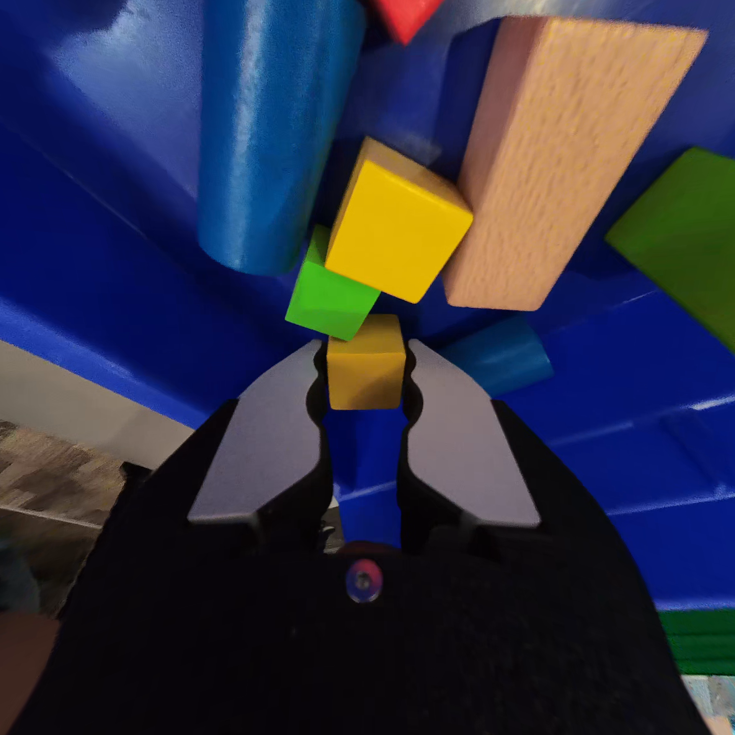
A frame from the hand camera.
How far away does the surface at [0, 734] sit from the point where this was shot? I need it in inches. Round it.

5

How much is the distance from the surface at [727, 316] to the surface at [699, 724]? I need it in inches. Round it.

3

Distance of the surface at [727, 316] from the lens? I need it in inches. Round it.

3

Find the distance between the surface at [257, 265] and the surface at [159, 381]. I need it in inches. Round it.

2

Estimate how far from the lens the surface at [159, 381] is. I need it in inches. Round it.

4

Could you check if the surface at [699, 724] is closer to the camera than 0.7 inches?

no

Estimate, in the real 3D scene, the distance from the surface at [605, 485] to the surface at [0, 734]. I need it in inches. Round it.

11

